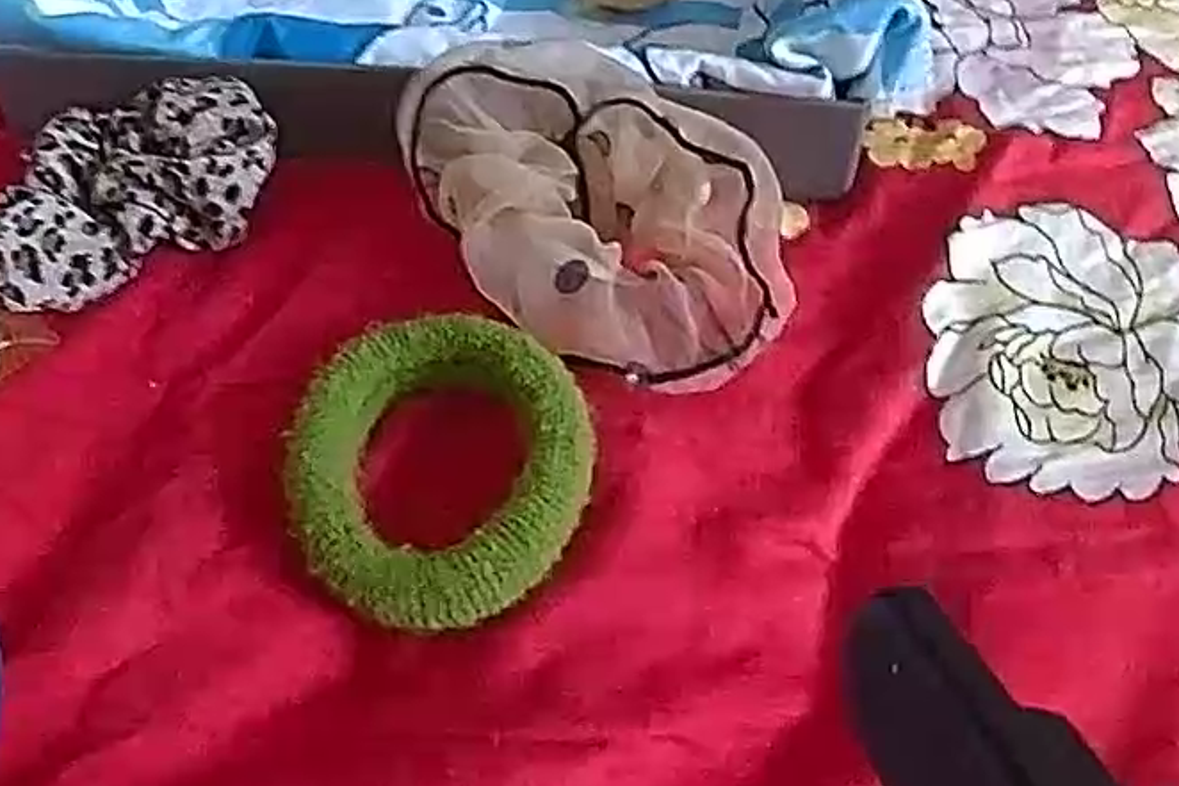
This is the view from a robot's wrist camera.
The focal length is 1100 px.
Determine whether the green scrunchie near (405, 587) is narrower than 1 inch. Nope.
